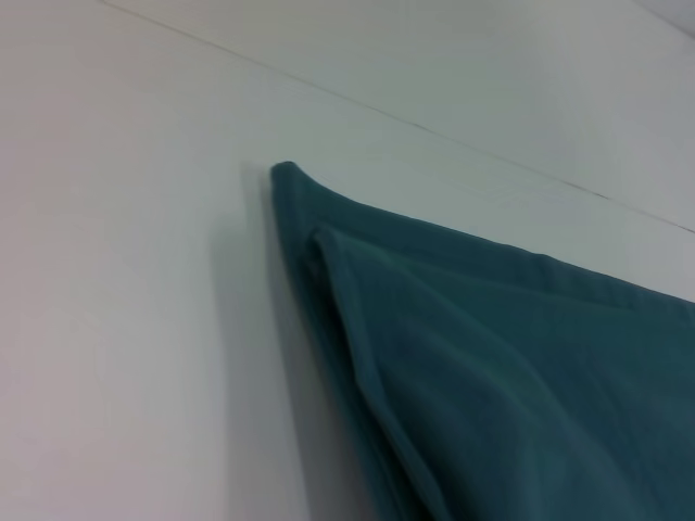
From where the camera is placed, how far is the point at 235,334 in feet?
0.829

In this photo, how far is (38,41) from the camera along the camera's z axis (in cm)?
30.1

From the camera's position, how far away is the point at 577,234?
0.460 metres

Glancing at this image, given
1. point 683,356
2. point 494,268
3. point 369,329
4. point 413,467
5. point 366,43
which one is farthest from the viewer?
point 366,43

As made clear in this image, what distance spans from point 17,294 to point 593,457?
0.829 ft

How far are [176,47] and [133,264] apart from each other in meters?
0.157

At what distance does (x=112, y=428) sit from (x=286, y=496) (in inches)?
2.40

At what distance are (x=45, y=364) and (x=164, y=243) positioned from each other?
7.2 cm

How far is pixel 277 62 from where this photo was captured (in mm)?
400

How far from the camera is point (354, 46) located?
47.0 cm

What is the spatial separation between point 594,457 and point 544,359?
56 mm

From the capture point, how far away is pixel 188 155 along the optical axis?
30.5 centimetres

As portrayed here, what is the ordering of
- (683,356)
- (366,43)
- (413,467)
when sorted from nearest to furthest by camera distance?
(413,467)
(683,356)
(366,43)

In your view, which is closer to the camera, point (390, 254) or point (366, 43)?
point (390, 254)

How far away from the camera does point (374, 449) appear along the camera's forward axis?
25.3cm

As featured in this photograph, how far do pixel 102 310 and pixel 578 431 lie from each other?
0.731 feet

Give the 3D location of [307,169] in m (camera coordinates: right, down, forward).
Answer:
(-0.017, -0.050, 0.346)

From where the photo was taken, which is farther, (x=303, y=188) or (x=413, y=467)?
(x=303, y=188)

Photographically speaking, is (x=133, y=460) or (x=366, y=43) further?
(x=366, y=43)

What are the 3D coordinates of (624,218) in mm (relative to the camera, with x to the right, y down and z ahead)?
(222, -36, 521)

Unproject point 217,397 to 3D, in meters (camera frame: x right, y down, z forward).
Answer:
(-0.043, 0.047, 0.231)

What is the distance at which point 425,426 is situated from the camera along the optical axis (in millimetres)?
268

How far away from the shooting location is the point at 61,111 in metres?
0.280
